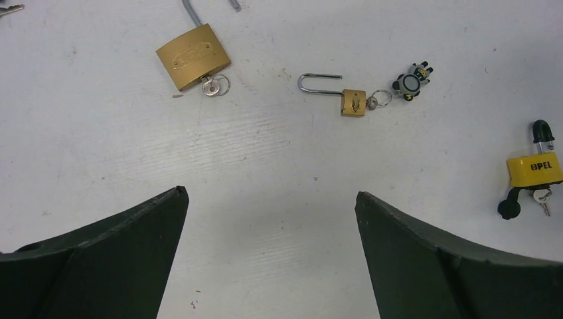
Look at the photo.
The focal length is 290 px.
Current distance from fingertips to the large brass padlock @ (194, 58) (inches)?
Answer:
9.0 inches
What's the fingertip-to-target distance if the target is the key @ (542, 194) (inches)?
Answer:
14.8 inches
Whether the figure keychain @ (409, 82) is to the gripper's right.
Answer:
yes
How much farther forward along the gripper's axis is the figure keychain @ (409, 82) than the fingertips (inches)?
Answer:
7.9 inches
